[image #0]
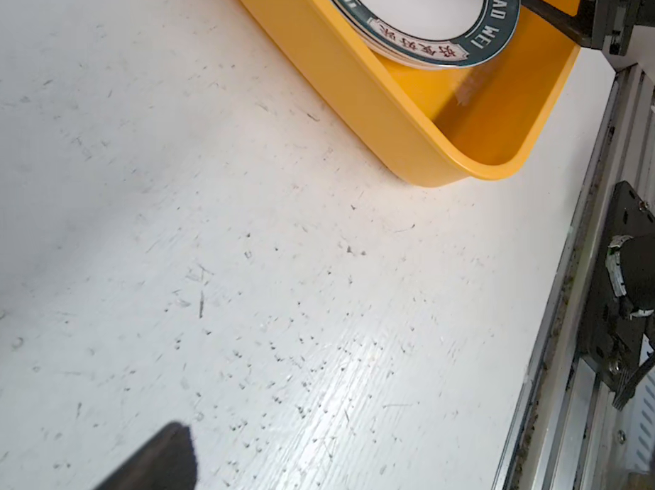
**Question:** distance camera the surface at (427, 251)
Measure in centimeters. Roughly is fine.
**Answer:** 32

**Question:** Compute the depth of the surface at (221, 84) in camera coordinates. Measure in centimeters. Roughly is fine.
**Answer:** 28

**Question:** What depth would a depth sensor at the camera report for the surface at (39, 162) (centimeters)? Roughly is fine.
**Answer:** 23

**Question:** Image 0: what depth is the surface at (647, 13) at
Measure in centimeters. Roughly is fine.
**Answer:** 27

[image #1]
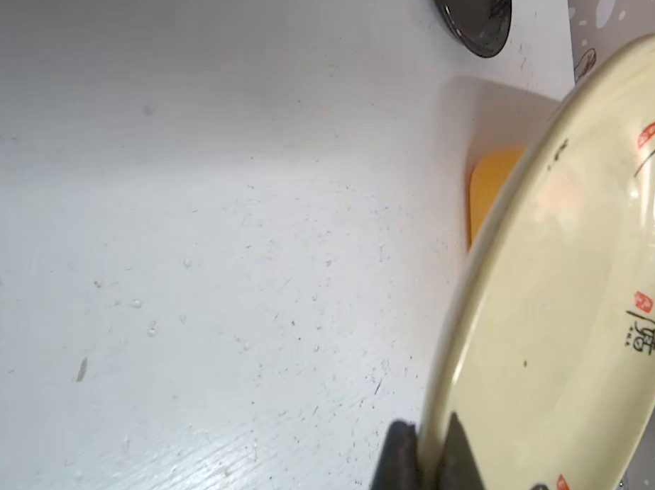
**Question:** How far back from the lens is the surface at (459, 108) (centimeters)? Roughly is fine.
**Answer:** 42

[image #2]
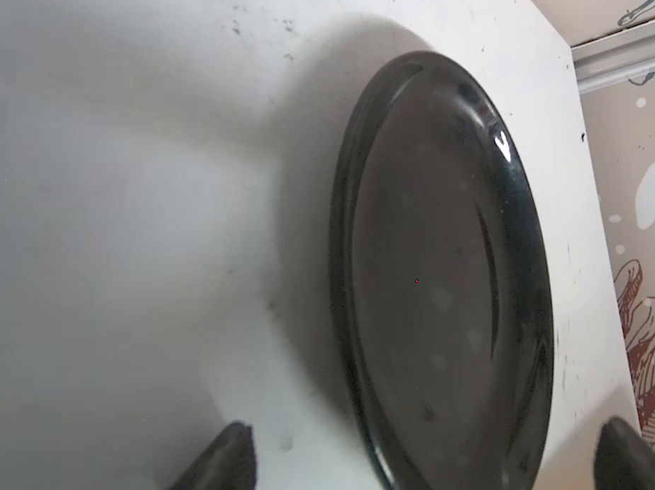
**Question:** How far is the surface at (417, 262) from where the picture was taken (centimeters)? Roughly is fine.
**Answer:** 16

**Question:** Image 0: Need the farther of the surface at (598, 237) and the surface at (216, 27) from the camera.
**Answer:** surface at (598, 237)

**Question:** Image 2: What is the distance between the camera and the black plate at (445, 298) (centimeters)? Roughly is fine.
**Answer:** 17

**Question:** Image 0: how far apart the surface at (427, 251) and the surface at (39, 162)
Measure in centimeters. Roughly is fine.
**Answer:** 21

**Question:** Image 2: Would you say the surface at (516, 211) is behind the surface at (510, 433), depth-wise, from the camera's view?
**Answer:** Yes

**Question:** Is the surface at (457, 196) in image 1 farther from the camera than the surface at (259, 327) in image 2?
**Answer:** Yes

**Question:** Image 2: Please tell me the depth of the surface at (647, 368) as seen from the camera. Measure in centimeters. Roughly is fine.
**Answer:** 46

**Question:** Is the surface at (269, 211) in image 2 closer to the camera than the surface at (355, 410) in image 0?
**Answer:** Yes

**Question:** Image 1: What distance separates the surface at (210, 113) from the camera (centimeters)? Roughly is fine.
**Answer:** 26

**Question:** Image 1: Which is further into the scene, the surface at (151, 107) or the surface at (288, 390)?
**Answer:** surface at (288, 390)

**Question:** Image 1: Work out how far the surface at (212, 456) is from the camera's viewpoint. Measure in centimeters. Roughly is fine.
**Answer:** 27

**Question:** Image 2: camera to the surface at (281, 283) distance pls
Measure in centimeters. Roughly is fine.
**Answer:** 12

